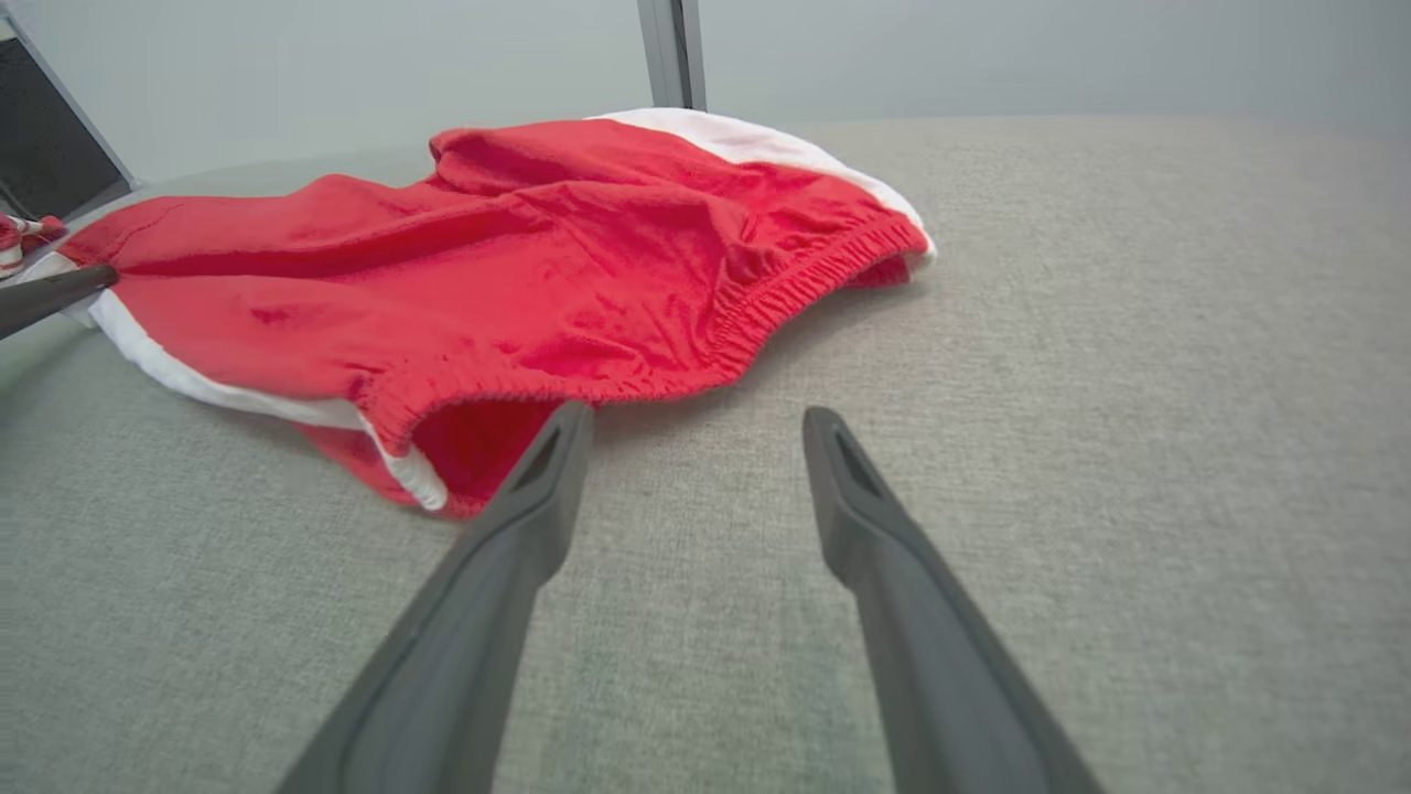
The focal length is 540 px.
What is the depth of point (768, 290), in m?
0.172
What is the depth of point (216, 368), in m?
0.181
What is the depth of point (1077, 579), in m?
0.127
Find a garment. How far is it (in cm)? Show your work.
Position in the image: (585, 271)
Opposite edges: (173, 389), (916, 217)
Apparent size = sqrt((916 - 173)**2 + (389 - 217)**2) = 763 px
Physical size ~ 27.7 cm
Depth = focal length * physical size / apparent size = 540 * 27.7 / 763 = 19.6 cm
